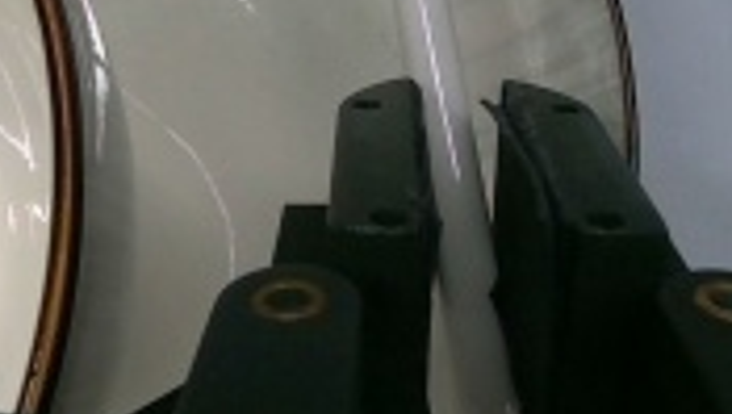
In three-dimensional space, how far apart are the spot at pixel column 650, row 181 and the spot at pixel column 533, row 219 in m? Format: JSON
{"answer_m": 0.068}
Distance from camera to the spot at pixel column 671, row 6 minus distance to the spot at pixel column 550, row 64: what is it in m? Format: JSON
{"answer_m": 0.027}
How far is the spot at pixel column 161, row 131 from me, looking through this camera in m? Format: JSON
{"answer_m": 0.134}
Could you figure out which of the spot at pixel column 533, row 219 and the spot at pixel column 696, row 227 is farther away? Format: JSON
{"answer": "spot at pixel column 696, row 227"}
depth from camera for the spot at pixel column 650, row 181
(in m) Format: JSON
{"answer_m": 0.142}
